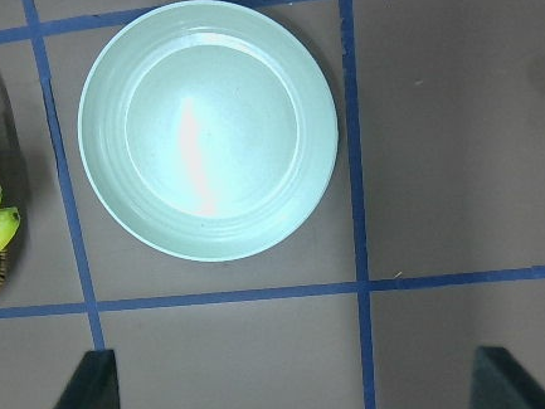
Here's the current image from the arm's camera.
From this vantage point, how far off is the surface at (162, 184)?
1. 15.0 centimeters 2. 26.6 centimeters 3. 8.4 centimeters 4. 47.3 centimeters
4.
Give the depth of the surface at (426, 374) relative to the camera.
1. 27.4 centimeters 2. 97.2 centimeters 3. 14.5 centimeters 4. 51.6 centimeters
4.
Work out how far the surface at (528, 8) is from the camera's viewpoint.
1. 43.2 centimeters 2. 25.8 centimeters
1.
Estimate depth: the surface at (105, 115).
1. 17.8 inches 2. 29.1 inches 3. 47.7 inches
1.
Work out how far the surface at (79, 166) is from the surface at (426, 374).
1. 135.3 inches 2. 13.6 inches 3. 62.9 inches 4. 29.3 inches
2.
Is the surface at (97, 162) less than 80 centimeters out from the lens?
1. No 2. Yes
2.
